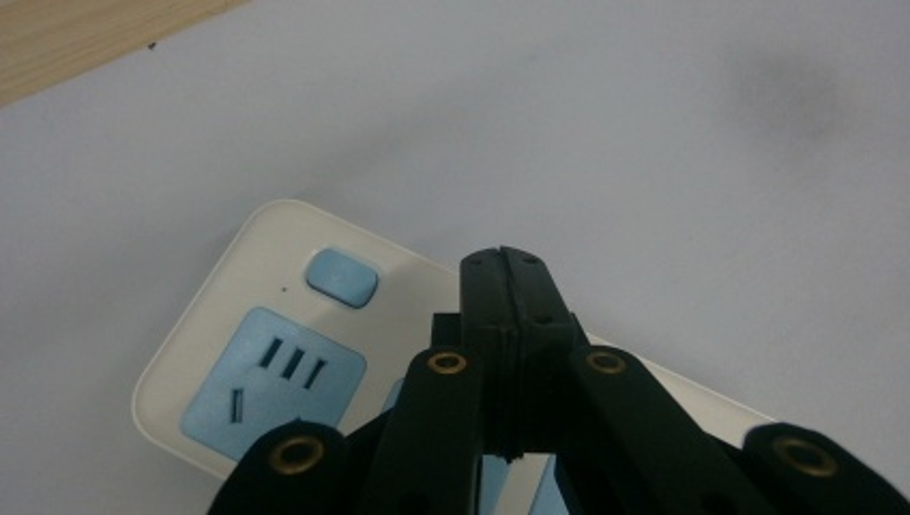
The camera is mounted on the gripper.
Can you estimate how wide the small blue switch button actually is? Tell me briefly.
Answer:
About 11 millimetres, judging by the image.
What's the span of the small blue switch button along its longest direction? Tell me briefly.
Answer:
Maybe 19 millimetres.
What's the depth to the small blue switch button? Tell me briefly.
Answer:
Around 124 millimetres.
